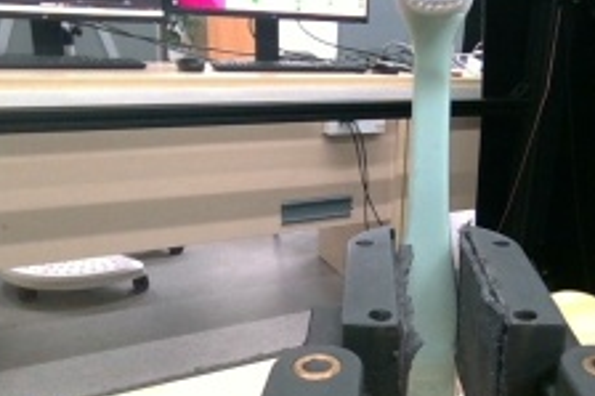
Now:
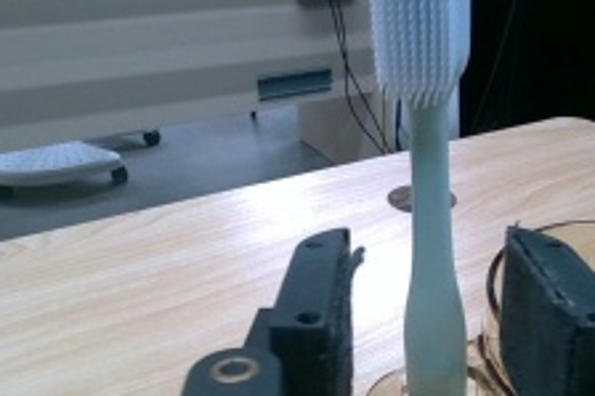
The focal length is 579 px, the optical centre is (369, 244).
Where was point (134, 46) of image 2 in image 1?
[169, 172]
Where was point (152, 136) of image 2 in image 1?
[176, 249]
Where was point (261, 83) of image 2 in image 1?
[285, 208]
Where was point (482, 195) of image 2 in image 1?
hidden
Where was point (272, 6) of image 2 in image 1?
[300, 140]
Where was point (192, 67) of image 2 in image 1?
[221, 192]
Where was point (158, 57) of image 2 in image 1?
[190, 182]
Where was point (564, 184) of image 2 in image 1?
hidden
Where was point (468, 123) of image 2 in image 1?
hidden
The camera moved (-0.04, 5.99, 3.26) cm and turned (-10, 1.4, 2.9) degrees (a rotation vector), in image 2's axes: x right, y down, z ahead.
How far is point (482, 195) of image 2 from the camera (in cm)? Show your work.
Same point in image 1: hidden, so can't triangulate
Estimated depth ≈ 42.2 cm
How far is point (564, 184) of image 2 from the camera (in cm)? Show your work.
Same point in image 1: hidden, so can't triangulate
Estimated depth ≈ 43.7 cm
